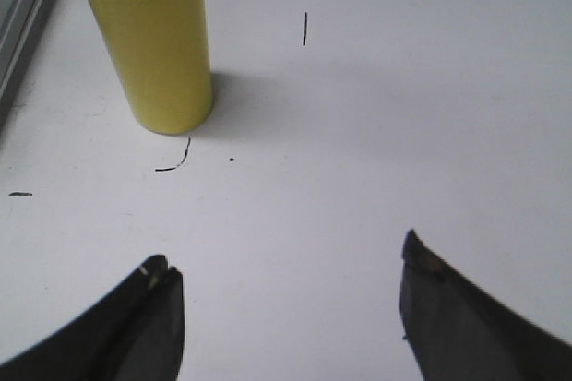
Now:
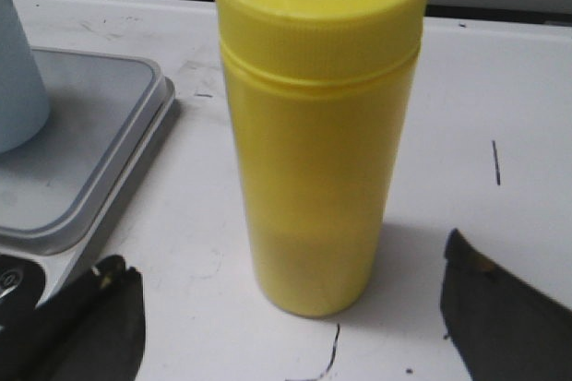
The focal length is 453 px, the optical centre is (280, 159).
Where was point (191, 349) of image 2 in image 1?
[92, 158]
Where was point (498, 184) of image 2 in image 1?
[303, 45]
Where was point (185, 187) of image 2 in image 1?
[73, 51]
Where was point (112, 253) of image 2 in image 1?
[23, 101]
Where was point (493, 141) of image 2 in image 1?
[305, 13]
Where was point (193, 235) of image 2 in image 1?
[84, 87]
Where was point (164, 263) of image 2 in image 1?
[65, 107]
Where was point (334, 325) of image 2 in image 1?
[186, 137]
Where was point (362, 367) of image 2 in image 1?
[203, 159]
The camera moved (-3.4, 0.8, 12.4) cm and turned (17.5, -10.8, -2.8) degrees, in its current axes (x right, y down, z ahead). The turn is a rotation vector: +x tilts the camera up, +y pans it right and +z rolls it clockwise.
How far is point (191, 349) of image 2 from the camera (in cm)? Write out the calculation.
Match in image 1: (92, 158)
Lens distortion: small
With the camera's turn undone = (92, 158) rotated by (-17.5, 10.8, 2.8) degrees = (177, 290)
Disparity in y = 290 - 349 = -59 px
Pixels from centre = 290 - 159 = 131 px
Depth = (focal length · move down - pixels from centre · move ahead) / disparity = (453 · 0.8 - 131 · 12.4) / (-59) = (362.4 - 1624.4) / (-59) = -1262 / (-59) = 21.4 cm
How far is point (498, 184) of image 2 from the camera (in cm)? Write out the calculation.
Match in image 1: (303, 45)
Lens distortion: small
With the camera's turn undone = (303, 45) rotated by (-17.5, 10.8, 2.8) degrees = (391, 188)
Disparity in x = 391 - 498 = -107 px
Pixels from centre = 391 - 280 = 111 px
Depth = (focal length · move right - pixels from centre · move ahead) / disparity = (453 · (-3.4) - 111 · 12.4) / (-107) = (-1540.2 - 1376.4) / (-107) = -2916.6 / (-107) = 27.3 cm
